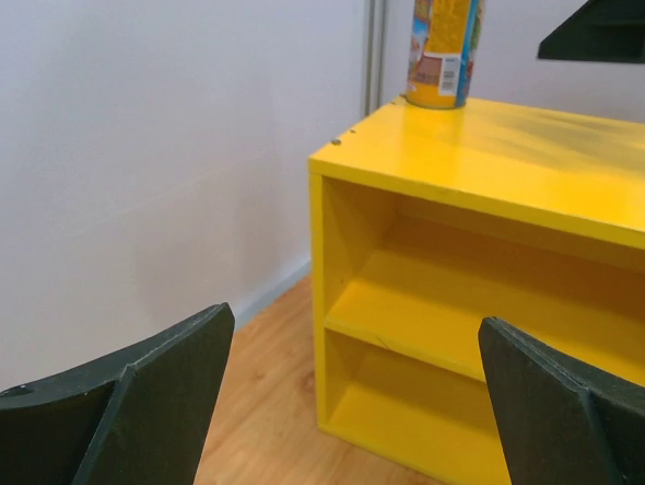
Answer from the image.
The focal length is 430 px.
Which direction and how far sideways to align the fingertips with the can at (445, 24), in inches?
right by 2.9
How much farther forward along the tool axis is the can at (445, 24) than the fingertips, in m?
0.338
